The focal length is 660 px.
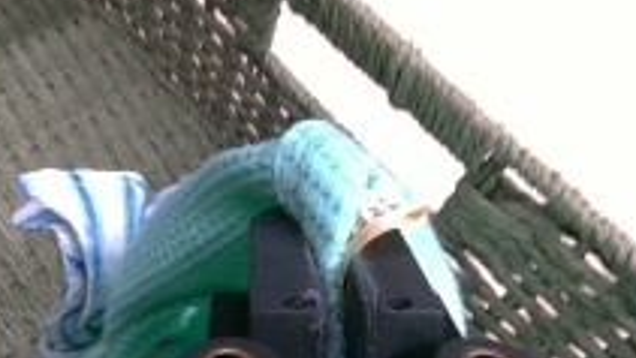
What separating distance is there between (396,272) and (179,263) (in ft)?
0.189

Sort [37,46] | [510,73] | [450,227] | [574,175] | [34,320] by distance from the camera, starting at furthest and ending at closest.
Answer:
1. [510,73]
2. [574,175]
3. [37,46]
4. [34,320]
5. [450,227]

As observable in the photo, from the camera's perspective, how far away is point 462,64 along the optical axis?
0.358m

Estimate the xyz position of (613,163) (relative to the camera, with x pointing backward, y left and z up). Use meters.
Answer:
(-0.341, -0.146, 0.007)

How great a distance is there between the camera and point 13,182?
0.844 feet

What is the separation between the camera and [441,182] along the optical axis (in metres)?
0.310

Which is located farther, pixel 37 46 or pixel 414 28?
pixel 414 28

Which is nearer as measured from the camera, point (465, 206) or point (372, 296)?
point (372, 296)

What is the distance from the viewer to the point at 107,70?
298mm

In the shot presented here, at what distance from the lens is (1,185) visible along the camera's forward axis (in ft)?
0.839

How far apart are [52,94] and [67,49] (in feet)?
0.092

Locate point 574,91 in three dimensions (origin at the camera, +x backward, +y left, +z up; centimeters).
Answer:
(-36.4, -13.5, 4.6)

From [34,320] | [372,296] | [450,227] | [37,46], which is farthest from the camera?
[37,46]

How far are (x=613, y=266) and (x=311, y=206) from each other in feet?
0.313

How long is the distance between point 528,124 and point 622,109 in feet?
0.197

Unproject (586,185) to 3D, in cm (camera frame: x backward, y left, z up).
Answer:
(-32.9, -12.9, -0.4)

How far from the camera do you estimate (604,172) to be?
1.104 ft

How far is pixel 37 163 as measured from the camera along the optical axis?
10.40 inches

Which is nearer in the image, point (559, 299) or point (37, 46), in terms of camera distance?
point (559, 299)

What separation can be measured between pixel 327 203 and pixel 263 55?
143 millimetres

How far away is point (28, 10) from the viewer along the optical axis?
0.309 metres

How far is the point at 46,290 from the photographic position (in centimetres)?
23.5

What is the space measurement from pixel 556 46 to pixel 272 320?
34.6cm
